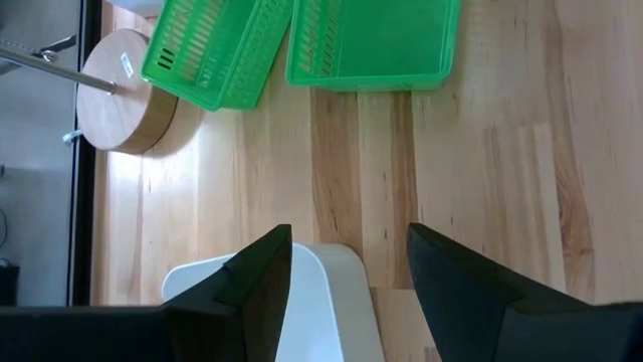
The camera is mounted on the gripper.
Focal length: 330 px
The gripper lines up with the green basket seen at 372,44 by moving to the right.
The displacement taking the green basket seen at 372,44 to the white plastic tray seen at 336,291, expressed in the camera's left/right, up/down and forward/back, is 3.3 centimeters to the left, 18.2 centimeters down and 7.2 centimeters back.
